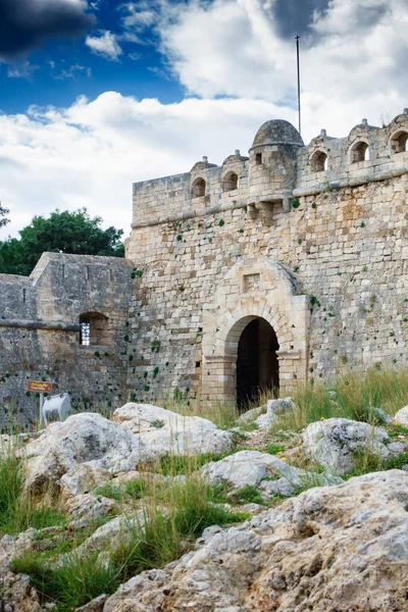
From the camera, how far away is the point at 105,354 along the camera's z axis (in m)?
20.9

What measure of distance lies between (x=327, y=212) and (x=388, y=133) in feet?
6.17

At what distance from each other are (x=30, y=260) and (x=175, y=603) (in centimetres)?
2701

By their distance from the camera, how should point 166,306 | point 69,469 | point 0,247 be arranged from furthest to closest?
1. point 0,247
2. point 166,306
3. point 69,469

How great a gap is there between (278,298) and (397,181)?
3108mm

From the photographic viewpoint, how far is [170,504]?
6.85m

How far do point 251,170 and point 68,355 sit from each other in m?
5.38

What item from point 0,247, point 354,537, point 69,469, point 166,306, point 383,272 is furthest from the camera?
point 0,247

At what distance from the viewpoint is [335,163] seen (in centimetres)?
1808

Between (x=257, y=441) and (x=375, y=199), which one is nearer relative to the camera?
(x=257, y=441)

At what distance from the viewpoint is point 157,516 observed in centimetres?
677

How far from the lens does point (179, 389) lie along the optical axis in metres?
19.9

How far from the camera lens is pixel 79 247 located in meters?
32.8

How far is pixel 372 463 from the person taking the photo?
788 cm

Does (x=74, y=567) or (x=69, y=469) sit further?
(x=69, y=469)

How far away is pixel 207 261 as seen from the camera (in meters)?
20.1

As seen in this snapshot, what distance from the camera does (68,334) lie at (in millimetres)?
20547

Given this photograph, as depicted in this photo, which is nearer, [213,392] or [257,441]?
[257,441]

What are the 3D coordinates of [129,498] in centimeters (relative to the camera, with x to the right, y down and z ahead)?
(-58, 148, 755)

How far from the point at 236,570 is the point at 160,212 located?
51.2ft

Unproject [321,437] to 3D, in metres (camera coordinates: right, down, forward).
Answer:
(0.98, 1.09, 8.16)

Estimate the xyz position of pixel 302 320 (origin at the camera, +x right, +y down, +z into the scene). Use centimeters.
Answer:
(180, 27, 1797)

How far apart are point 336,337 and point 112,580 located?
1143cm
